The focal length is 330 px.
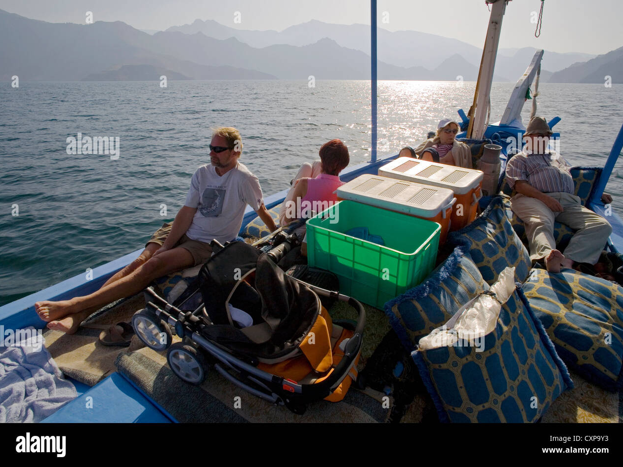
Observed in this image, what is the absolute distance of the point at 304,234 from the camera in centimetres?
306

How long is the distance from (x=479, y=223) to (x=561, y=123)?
23.9 meters

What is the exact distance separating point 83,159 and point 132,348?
520 inches

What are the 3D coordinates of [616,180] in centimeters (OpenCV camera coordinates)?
(936, -163, 1014)

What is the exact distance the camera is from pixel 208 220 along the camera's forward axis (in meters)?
3.28

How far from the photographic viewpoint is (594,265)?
3.28 meters

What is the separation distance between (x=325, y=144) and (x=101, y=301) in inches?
97.4

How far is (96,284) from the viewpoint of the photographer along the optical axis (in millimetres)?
3223

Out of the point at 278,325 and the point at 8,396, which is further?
the point at 8,396

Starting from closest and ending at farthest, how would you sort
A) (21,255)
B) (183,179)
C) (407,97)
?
(21,255) → (183,179) → (407,97)

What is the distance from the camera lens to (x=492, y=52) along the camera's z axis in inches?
210

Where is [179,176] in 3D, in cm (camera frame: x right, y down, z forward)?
(-435, -186, 1091)

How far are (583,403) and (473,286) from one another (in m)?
0.91

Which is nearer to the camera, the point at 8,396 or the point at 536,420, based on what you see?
the point at 536,420

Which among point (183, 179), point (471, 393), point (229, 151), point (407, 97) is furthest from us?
point (407, 97)

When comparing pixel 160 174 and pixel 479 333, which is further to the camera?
pixel 160 174

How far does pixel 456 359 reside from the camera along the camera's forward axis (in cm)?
161

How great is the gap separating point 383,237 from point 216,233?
5.44 feet

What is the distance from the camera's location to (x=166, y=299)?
287cm

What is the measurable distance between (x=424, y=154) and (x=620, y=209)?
23.5 feet

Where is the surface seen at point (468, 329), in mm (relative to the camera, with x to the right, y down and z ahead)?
(796, 488, 1683)

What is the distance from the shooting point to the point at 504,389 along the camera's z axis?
1640 mm

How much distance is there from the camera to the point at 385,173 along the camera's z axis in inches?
125
